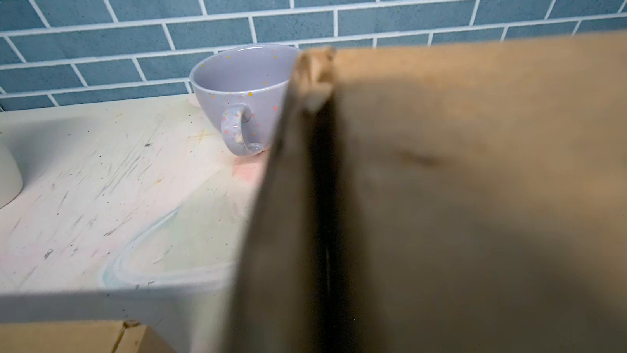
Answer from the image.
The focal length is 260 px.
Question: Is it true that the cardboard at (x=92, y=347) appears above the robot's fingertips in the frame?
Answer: No.

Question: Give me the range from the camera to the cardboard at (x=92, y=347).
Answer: It's 11.0 centimeters away.

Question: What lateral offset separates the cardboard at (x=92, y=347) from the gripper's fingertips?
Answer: Estimate: 9.9 centimeters left.

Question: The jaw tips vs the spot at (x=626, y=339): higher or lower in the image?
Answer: The jaw tips are higher in the image.

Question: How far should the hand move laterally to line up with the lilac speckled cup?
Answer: Approximately 10.1 centimeters left.

